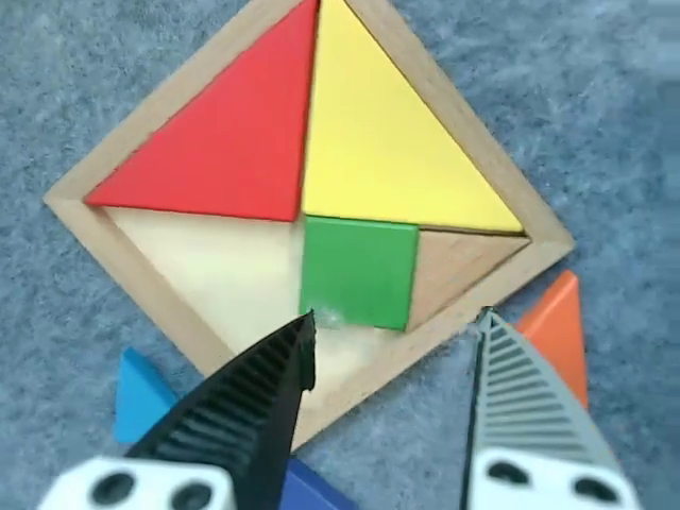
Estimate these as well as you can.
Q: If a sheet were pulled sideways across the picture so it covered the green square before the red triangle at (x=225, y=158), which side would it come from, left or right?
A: right
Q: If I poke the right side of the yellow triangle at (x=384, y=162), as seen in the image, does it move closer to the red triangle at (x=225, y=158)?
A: yes
